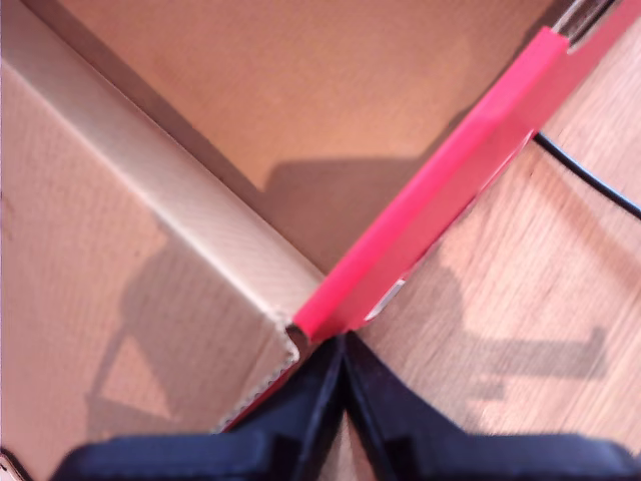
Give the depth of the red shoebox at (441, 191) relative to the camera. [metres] 0.097 metres
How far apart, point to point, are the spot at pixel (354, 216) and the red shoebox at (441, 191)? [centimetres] 11.8 centimetres
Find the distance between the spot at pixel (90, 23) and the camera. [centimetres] 26.9 centimetres
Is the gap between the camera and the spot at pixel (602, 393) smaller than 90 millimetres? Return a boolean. false
